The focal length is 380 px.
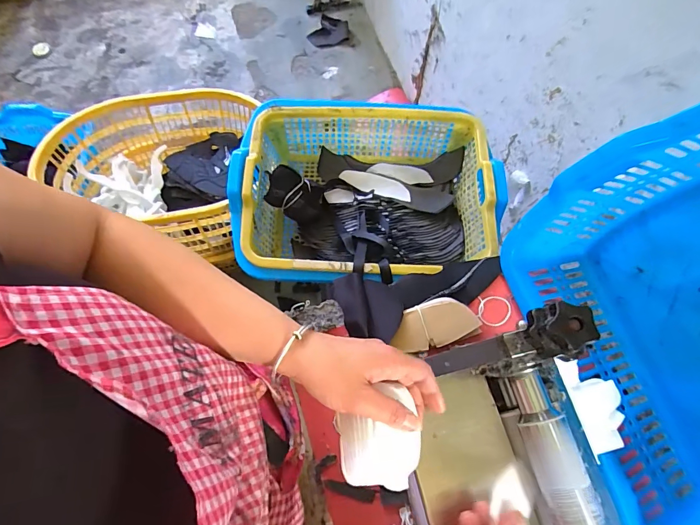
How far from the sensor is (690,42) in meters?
0.543

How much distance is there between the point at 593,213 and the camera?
1.930 ft

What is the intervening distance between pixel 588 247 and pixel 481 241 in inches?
7.12

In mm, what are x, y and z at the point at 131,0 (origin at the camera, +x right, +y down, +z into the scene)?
(-975, -1169, 1695)

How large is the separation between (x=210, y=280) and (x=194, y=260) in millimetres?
23

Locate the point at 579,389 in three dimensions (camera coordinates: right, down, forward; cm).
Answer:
(32.1, 17.7, 53.0)

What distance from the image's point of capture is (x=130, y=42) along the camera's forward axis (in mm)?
1657

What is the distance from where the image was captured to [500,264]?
0.643 m

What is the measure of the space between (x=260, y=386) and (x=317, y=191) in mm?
487

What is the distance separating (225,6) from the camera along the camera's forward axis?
176.3 centimetres

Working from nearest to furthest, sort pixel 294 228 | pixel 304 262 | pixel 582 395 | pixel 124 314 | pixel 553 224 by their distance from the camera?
pixel 124 314
pixel 582 395
pixel 553 224
pixel 304 262
pixel 294 228

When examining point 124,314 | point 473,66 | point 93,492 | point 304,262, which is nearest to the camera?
point 93,492

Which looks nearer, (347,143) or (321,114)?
(321,114)

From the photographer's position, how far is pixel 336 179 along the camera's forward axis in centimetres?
85.8

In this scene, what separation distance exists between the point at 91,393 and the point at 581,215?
2.137ft

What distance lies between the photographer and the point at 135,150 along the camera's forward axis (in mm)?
1167

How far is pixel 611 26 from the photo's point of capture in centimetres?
65.2

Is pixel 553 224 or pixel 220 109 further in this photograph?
pixel 220 109

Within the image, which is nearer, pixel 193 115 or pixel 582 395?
pixel 582 395

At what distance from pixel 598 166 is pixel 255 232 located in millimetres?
572

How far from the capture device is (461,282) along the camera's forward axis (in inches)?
24.73

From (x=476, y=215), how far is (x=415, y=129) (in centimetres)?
24.0

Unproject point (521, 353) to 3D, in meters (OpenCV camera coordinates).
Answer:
(0.144, 0.076, 0.319)
